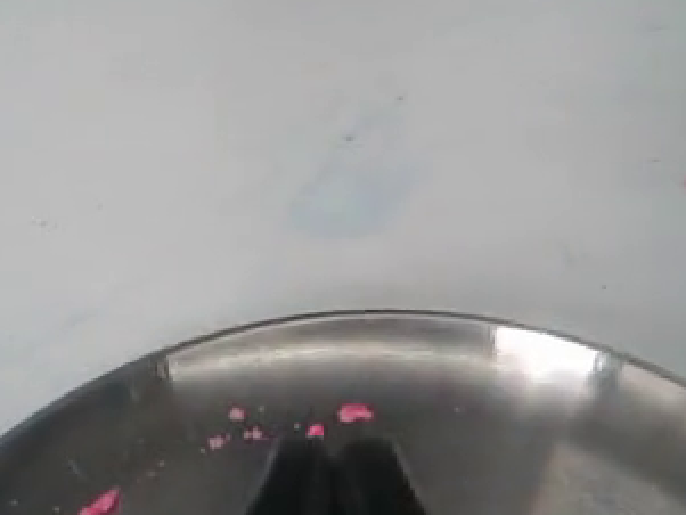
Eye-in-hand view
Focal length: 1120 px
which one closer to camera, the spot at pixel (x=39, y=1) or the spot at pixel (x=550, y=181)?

spot at pixel (x=550, y=181)

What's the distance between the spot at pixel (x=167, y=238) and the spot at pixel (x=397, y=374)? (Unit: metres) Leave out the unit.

0.111

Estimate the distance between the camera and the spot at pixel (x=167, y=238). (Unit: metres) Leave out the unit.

0.396

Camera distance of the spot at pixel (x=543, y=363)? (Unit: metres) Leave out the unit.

0.326

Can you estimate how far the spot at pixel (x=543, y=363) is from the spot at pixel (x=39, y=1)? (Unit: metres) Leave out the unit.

0.346

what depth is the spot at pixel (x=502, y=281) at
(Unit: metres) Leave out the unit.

0.380

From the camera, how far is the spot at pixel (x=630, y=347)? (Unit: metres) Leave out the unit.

0.353

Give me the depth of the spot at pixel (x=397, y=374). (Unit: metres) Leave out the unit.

0.330

